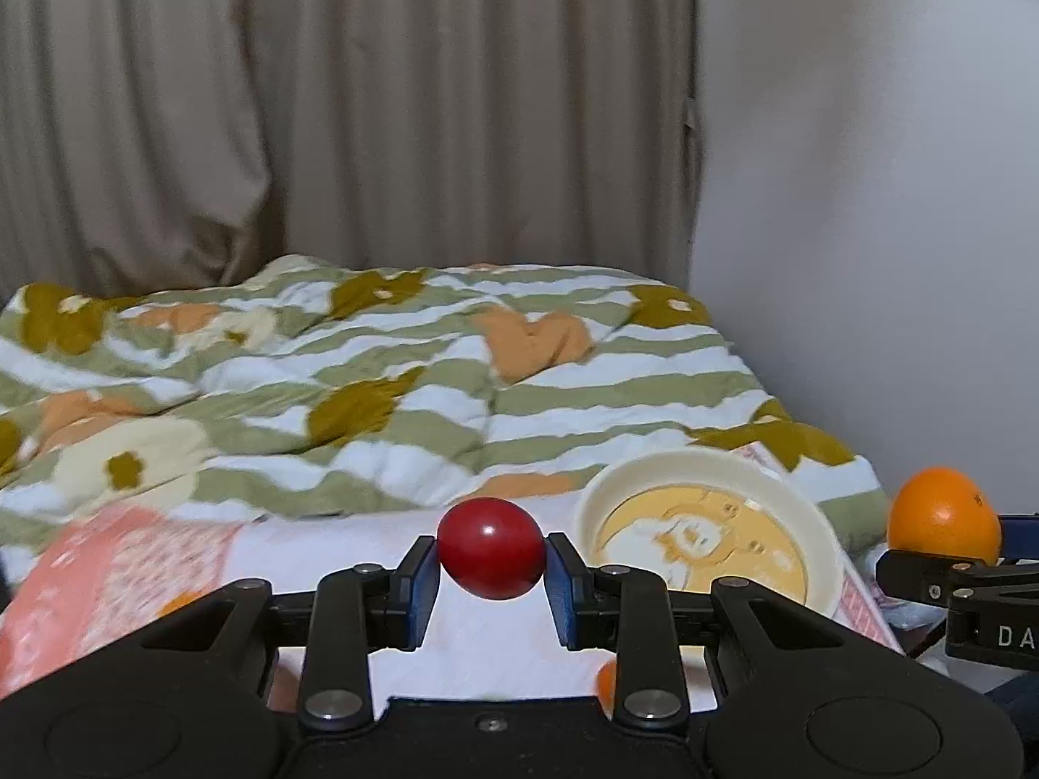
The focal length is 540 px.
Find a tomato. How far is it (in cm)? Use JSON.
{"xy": [492, 550], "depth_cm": 13.6}
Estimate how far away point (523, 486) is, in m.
0.65
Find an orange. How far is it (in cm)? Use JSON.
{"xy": [938, 514], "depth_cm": 15.0}
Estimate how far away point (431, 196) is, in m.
1.32
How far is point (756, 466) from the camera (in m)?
0.40
